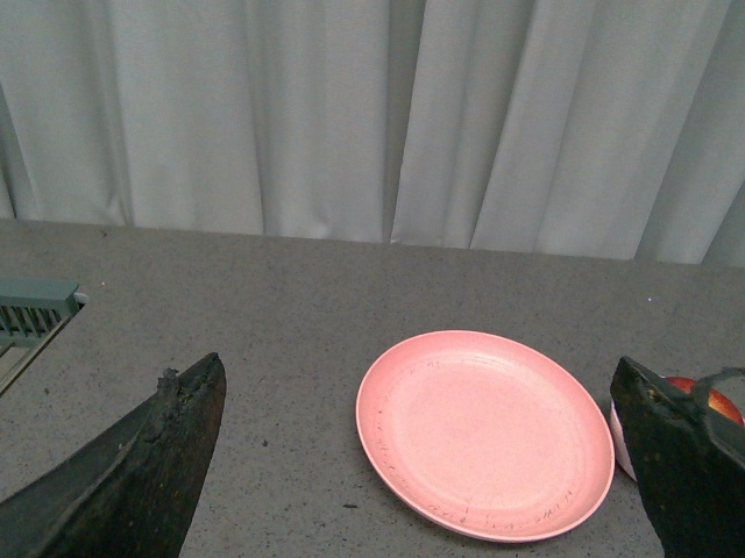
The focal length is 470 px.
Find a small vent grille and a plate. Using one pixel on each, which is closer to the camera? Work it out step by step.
Small vent grille: pixel (37, 307), depth: about 57.6 cm
Plate: pixel (480, 430), depth: about 42.8 cm
Compare the depths: 42.8 < 57.6
Closer to the camera: plate
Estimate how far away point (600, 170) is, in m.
0.653
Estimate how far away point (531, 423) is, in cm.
43.6
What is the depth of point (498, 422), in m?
0.436
